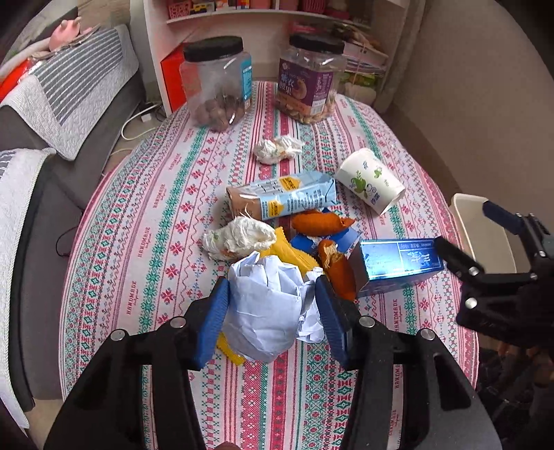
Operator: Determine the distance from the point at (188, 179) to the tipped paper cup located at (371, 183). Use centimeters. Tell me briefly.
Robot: Looks like 24.9 cm.
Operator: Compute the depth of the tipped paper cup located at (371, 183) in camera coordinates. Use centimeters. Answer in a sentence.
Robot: The depth is 24.5 cm.
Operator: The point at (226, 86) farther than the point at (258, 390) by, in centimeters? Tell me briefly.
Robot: 10.7 cm.
